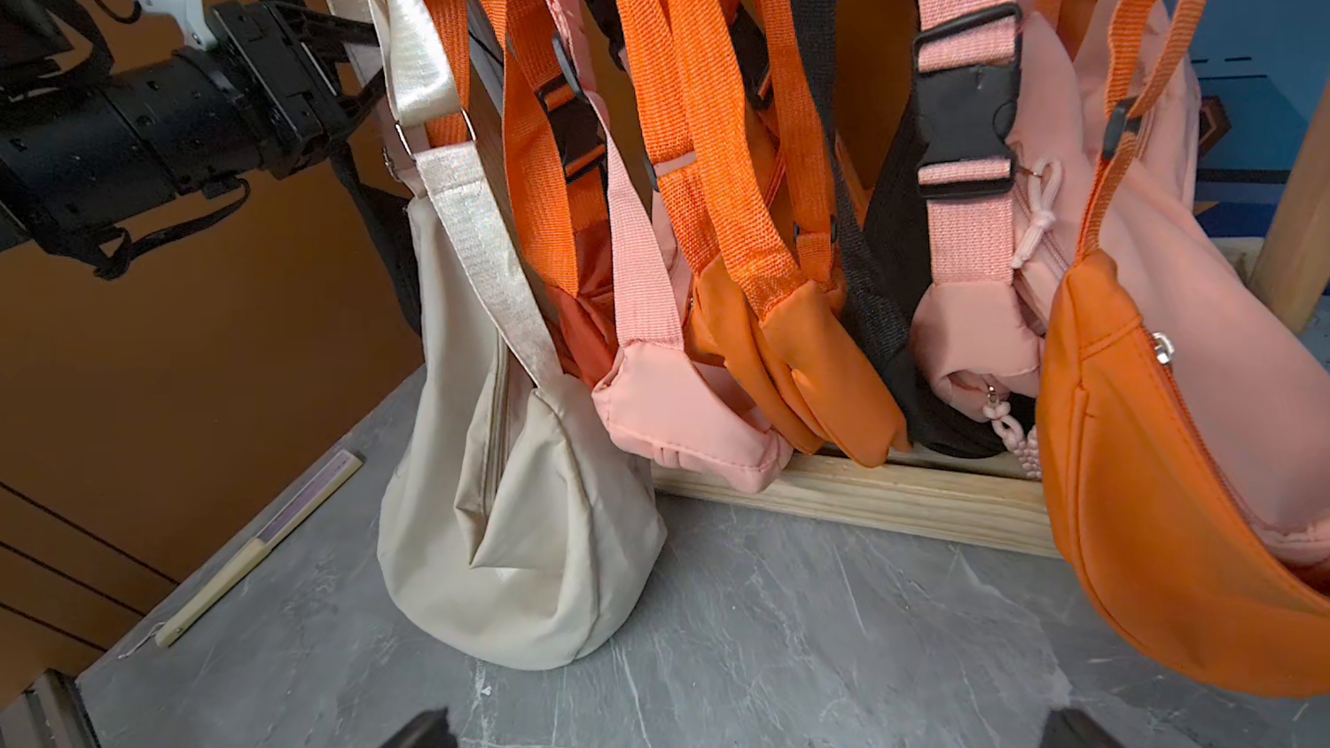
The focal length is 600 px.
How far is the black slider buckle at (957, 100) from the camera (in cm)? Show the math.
Actual size: about 3.9 cm
Opposite edges: (916, 100), (1016, 101)
Size in pixels = sqrt((1016 - 916)^2 + (101 - 100)^2) = 100 px
Distance = focal length * actual size / size in pixels = 600 * 3.9 / 100 = 23.4 cm
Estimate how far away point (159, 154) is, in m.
0.30
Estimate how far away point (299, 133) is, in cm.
31.9
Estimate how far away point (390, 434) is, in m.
0.66
